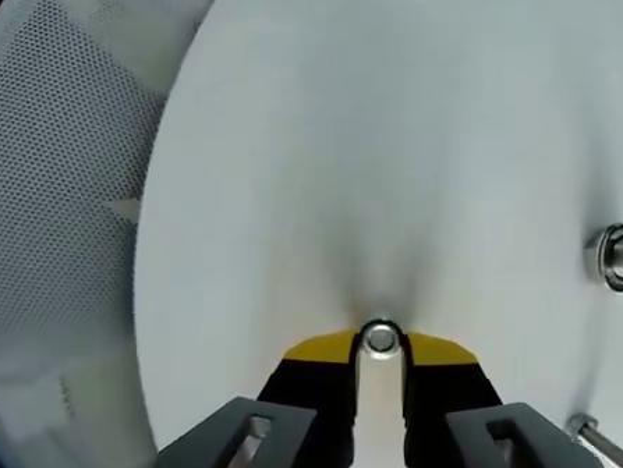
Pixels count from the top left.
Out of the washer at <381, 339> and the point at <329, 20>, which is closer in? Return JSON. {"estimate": "washer at <381, 339>"}
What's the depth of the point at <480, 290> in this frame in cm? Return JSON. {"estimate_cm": 11.4}
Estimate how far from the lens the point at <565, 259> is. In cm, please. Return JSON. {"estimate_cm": 10.4}
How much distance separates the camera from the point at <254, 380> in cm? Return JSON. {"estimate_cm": 13.6}
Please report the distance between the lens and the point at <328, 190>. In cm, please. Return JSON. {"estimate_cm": 13.3}
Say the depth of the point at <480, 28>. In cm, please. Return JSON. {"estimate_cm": 12.0}
